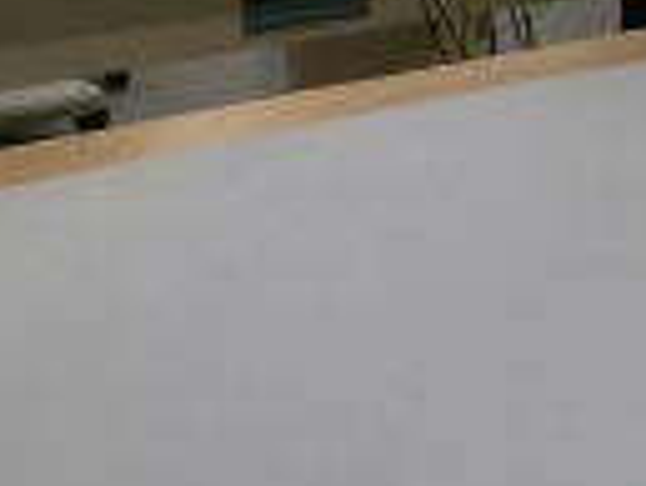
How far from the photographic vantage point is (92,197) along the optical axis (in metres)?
0.401

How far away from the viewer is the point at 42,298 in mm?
331

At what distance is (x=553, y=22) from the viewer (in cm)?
180.9

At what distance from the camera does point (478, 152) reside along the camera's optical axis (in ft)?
1.424

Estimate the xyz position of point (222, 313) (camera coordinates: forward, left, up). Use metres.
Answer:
(0.321, 0.030, -0.021)

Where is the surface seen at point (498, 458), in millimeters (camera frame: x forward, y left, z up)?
(255, -42, -51)

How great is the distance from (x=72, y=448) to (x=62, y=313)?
0.069 m

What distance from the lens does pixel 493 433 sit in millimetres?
265

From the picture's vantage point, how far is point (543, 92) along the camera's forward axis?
0.499 m

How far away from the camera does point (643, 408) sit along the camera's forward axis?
0.273 m

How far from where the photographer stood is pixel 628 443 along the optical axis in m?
0.260

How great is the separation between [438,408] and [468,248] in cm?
9.4

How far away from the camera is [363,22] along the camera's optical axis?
167.7 cm

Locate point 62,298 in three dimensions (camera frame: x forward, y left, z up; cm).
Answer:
(33.1, 7.9, -1.7)

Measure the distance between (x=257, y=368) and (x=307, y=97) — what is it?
0.290m

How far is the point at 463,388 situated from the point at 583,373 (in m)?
0.034
